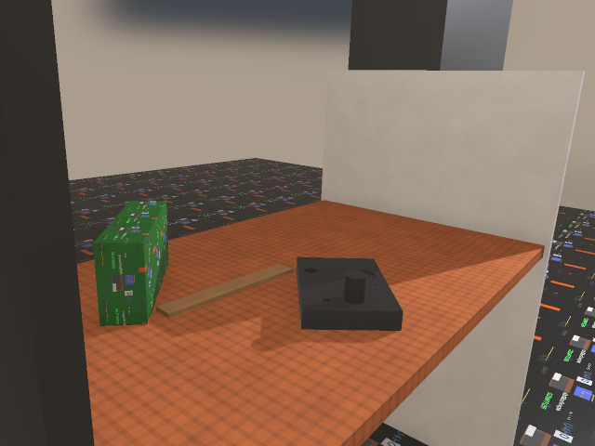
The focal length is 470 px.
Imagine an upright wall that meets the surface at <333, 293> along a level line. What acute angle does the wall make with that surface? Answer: 90°
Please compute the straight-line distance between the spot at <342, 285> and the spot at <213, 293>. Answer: 204 mm
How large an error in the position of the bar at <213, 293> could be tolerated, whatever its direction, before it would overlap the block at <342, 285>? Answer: 6 mm
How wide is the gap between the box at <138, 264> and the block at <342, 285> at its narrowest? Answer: 213 mm
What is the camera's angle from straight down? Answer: 74°
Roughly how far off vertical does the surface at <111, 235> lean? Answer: 90°
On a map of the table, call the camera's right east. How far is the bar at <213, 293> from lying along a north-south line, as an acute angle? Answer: 42°
